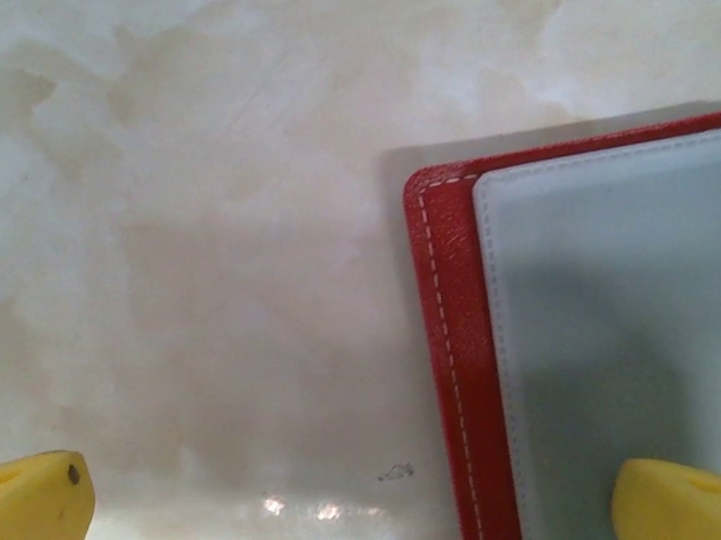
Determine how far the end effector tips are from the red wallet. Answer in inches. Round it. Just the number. 2
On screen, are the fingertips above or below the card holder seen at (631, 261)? below
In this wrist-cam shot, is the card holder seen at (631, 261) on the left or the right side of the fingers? right
